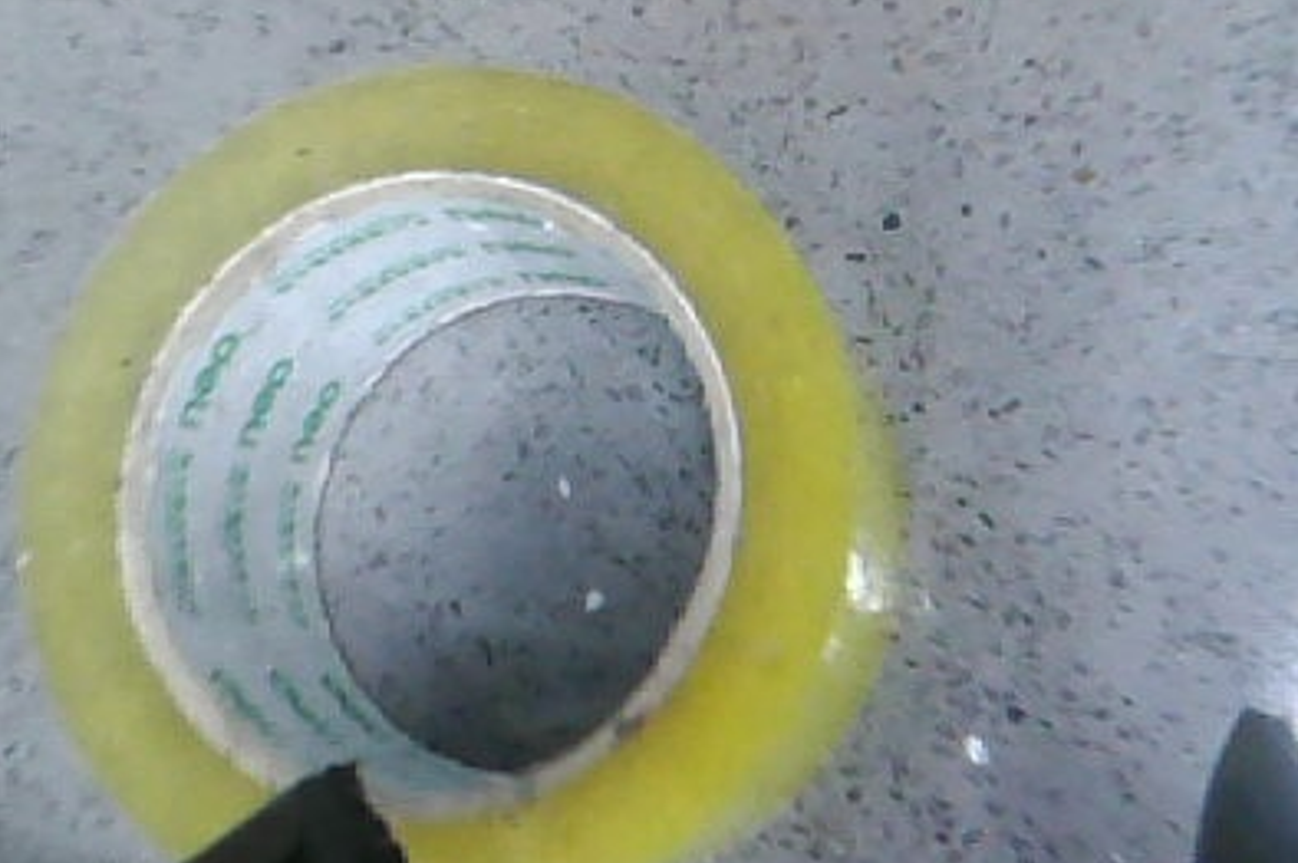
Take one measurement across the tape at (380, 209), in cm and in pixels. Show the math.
Real size ≈ 11.0 cm
Opposite edges: (50, 684), (831, 323)
Size in pixels = √((831 − 50)² + (684 − 323)²) = 860 px
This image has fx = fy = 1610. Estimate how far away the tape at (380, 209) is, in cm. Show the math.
Depth = focal length × real size ÷ size in pixels = 1610 × 11.0 ÷ 860 = 20.6 cm
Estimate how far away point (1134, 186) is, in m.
0.242
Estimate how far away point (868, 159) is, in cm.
24.9
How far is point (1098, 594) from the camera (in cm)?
23.5
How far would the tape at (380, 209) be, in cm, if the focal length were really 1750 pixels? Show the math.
Depth = focal length × real size ÷ size in pixels = 1750 × 11.0 ÷ 860 = 22.4 cm
